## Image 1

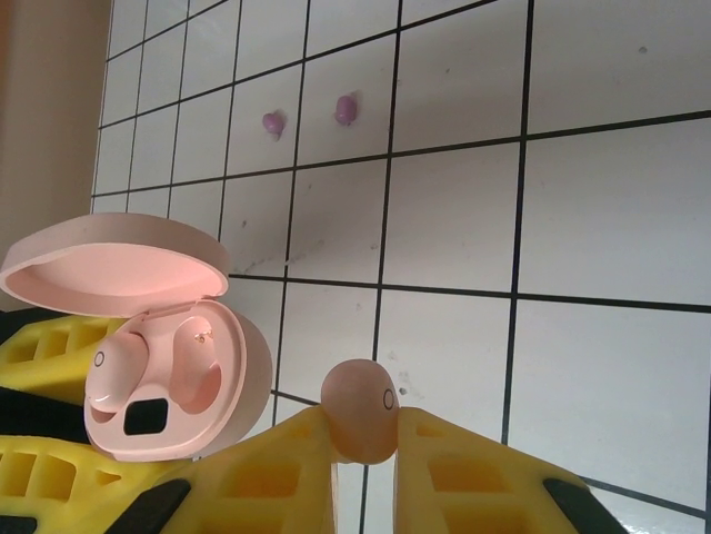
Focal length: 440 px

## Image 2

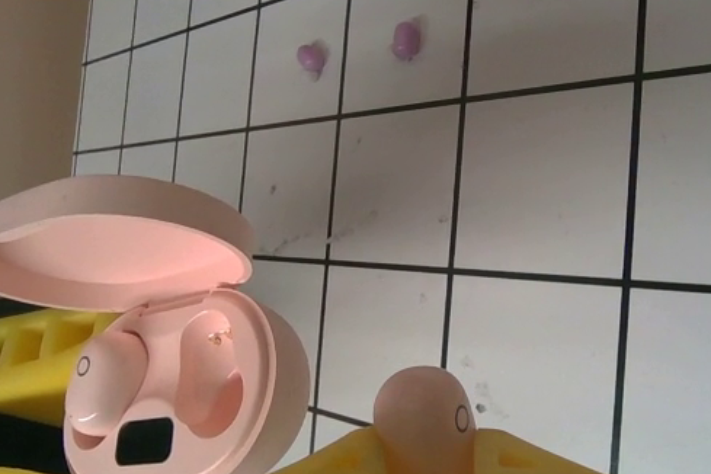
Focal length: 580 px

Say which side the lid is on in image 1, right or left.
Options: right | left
left

